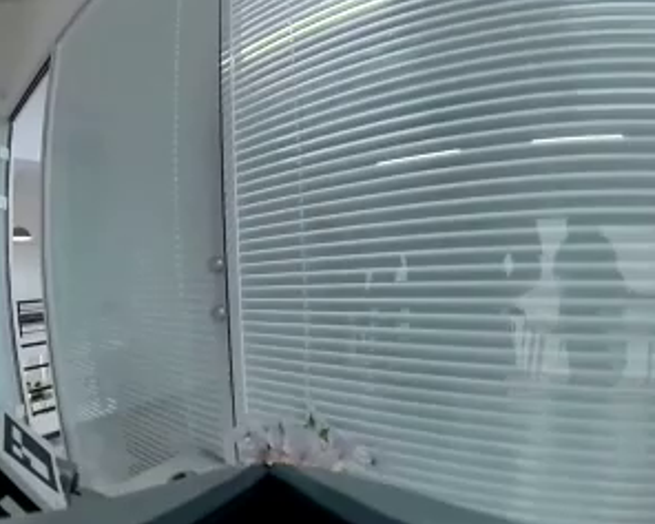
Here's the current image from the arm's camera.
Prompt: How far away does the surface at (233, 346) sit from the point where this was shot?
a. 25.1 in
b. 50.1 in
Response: a

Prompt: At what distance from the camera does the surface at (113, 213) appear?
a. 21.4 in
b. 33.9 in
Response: b

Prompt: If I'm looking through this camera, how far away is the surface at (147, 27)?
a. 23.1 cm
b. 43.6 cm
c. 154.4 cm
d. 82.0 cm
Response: d

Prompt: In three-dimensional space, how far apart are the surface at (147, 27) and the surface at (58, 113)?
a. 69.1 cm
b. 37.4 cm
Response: a

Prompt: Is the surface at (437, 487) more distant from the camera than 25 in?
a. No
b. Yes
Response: a

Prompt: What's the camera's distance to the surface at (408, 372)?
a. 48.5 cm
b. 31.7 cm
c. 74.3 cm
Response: a

